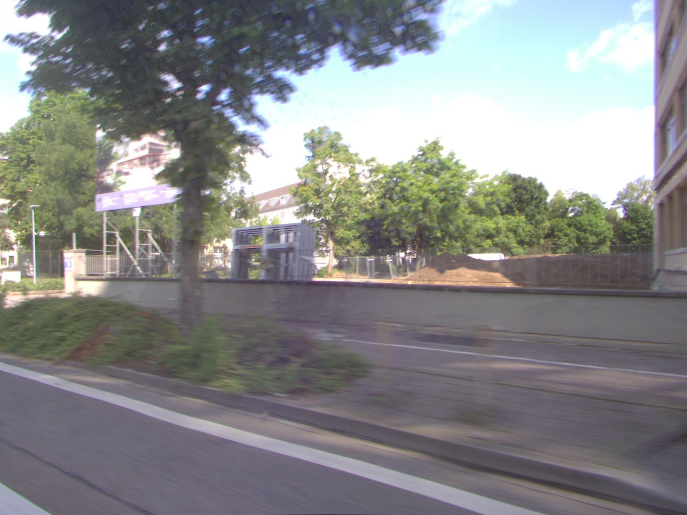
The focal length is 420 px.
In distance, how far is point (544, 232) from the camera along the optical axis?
67.2m

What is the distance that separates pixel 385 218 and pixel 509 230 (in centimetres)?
2940

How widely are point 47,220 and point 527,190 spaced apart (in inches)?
2390

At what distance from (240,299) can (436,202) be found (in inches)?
1261

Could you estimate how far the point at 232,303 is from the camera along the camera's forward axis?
11.6m

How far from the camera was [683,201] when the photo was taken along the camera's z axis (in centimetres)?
1716

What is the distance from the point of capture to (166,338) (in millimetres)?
6678

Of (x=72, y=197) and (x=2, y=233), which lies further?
(x=2, y=233)

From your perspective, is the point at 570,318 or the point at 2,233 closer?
the point at 570,318

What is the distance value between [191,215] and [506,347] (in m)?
6.04

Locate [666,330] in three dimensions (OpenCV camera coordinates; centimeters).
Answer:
(512, 111, 689)

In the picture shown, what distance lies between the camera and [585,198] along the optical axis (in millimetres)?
75227

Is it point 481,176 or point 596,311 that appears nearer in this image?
point 596,311

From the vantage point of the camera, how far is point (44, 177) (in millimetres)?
30335

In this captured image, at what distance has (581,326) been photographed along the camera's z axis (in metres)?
7.47

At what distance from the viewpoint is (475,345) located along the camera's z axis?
7787mm

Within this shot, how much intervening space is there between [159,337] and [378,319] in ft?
15.4

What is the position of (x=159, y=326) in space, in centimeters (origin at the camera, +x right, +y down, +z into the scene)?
(-311, 112, 698)

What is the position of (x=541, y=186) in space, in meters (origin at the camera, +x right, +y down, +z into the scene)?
(30.52, -10.60, 66.79)

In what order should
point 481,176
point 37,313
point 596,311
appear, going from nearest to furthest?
point 596,311
point 37,313
point 481,176

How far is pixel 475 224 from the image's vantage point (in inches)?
2348

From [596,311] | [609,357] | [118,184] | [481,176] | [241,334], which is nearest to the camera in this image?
[241,334]

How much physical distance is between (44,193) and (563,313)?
109 feet
